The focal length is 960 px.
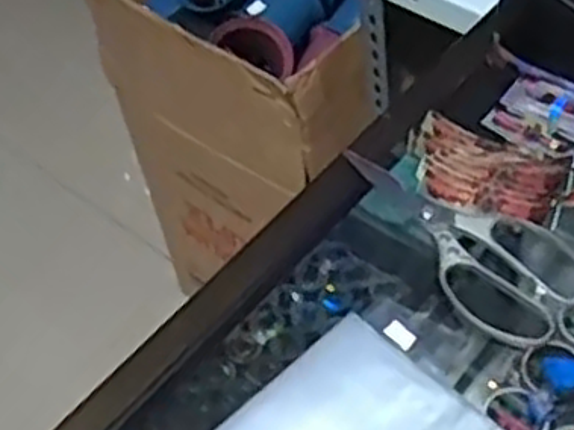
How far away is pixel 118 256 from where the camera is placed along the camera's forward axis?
216.7 cm

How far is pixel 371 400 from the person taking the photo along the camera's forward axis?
58.4 cm

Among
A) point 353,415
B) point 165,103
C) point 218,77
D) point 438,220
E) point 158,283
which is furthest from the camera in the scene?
point 158,283

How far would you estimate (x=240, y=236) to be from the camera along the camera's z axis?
1390mm

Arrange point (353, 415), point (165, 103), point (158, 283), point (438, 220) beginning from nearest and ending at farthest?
point (353, 415) → point (438, 220) → point (165, 103) → point (158, 283)

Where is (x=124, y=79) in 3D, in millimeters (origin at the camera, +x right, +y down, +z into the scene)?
(-218, -183, 1294)

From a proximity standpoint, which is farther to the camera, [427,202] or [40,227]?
[40,227]

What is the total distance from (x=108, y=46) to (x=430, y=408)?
2.719 ft

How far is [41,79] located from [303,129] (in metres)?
1.243

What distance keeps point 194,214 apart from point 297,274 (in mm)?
253

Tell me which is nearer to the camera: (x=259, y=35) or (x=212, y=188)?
(x=259, y=35)

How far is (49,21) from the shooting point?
7.410ft

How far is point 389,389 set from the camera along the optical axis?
1.907 feet

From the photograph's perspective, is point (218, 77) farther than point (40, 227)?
No

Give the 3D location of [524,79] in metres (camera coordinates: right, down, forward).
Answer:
(0.181, -0.103, 0.726)

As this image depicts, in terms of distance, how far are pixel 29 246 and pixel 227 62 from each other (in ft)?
4.361

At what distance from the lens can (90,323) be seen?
232.1 cm

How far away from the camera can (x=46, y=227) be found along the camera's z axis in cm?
222.8

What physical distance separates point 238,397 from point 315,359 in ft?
2.170

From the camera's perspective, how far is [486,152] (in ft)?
2.310

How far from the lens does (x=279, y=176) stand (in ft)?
3.877

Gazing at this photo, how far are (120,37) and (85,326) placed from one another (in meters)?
1.261

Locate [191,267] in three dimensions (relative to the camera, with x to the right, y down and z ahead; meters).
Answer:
(-0.163, 0.089, 1.653)
